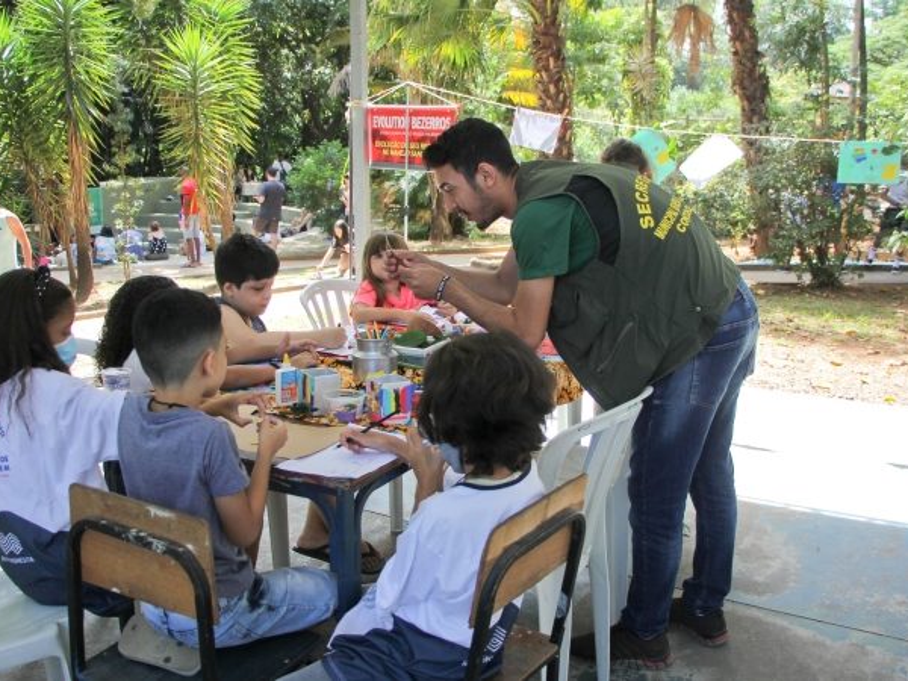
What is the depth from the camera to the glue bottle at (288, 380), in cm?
285.7
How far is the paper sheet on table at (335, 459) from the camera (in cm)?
233.2
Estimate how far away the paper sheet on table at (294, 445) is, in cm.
255.1
